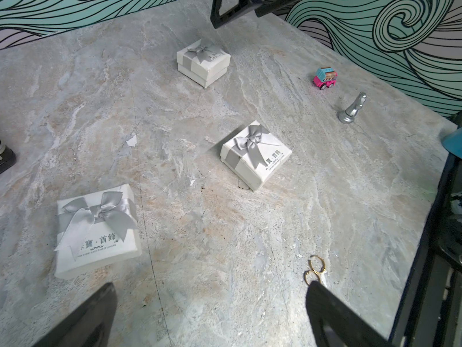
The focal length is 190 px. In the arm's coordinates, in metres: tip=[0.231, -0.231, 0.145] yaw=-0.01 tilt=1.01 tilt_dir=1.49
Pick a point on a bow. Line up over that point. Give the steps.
Bow: pixel (202, 49)
Going straight down, the gripper lands at: (197, 294)
Offset right in the picture ≈ -0.005 m (as if seen from straight overhead; perspective puts the point's pixel right of the landing spot)
Offset up in the picture ≈ 0.378 m
Picture right, in the arm's axes = (cos(yaw), sin(yaw)) = (cos(-0.01), sin(-0.01)) = (1.000, -0.010)
Picture up, in the arm's axes = (-sin(yaw), cos(yaw)) = (0.010, 1.000)
Move = offset right × picture right + offset up × picture up = -0.005 × (1.000, -0.010) + 0.378 × (0.010, 1.000) = (-0.001, 0.378) m
Goal = tip + move = (0.231, -0.231) + (-0.001, 0.378) = (0.230, 0.147) m
Length of the move = √((-0.001)² + 0.378²) = 0.378 m
Lined up to begin with (within 0.02 m)? 0.378 ≥ 0.02, so no
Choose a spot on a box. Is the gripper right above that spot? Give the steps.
Box: pixel (254, 153)
Going straight down, the gripper lands at: (197, 294)
Offset right in the picture ≈ 0.073 m
Offset up in the picture ≈ 0.160 m
Picture right, in the arm's axes = (cos(yaw), sin(yaw)) = (cos(-0.01), sin(-0.01)) = (1.000, -0.010)
Picture up, in the arm's axes = (-sin(yaw), cos(yaw)) = (0.010, 1.000)
Move = offset right × picture right + offset up × picture up = 0.073 × (1.000, -0.010) + 0.160 × (0.010, 1.000) = (0.075, 0.159) m
Goal = tip + move = (0.231, -0.231) + (0.075, 0.159) = (0.306, -0.072) m
Length of the move = √(0.075² + 0.159²) = 0.176 m
Lined up (within 0.02 m)? 0.176 ≥ 0.02, so no
